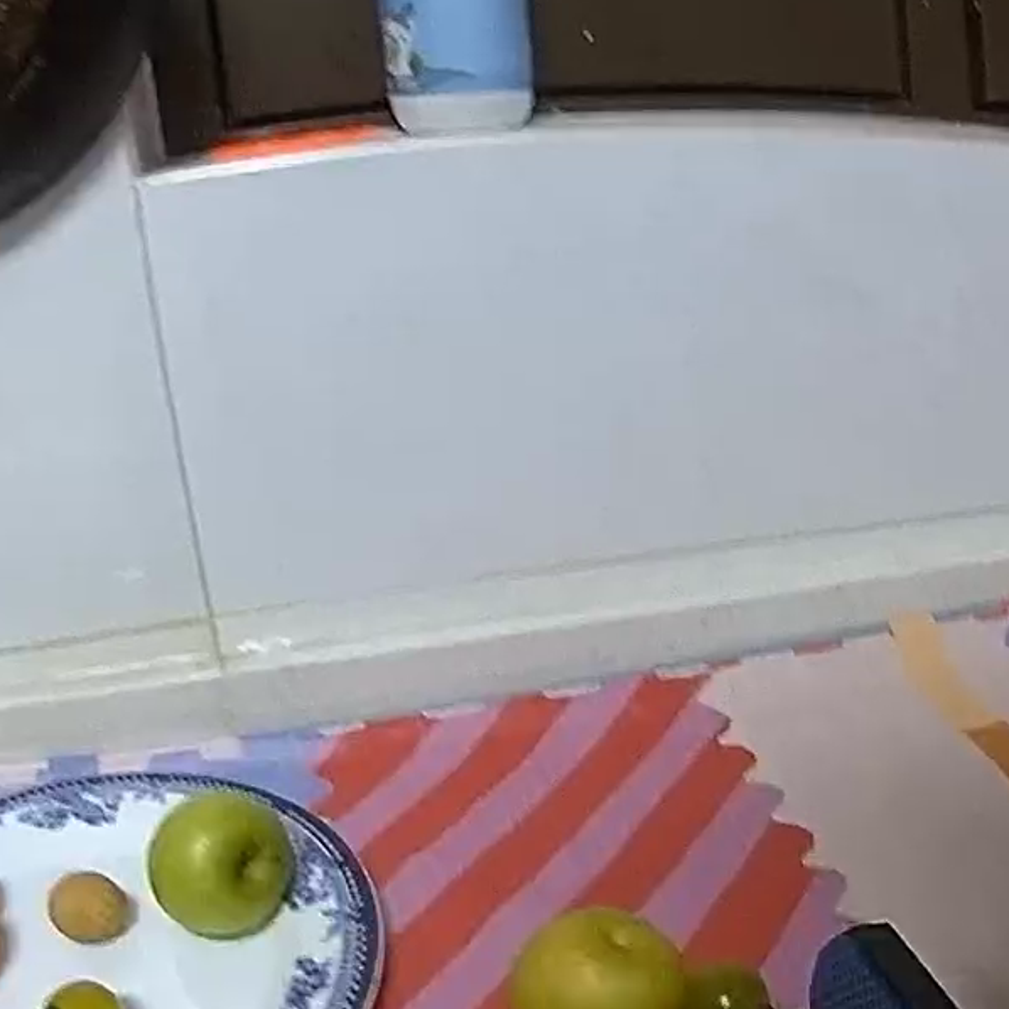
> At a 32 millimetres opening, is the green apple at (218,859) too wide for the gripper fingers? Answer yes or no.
yes
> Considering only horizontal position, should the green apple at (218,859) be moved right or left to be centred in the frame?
right
